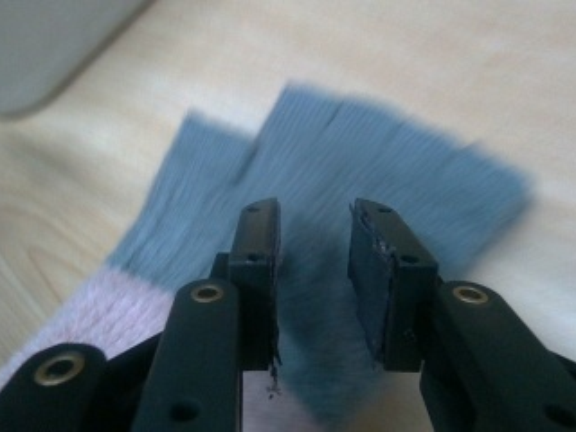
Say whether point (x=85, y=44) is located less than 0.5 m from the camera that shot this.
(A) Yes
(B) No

A

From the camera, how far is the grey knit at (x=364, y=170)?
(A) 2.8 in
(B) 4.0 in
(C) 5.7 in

C

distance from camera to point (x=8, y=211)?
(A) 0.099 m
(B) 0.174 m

B

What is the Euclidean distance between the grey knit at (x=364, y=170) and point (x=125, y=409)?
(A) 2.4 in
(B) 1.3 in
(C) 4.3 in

C

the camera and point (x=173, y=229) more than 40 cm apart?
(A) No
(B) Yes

A

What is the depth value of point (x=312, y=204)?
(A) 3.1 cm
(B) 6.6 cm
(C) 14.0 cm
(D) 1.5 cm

C

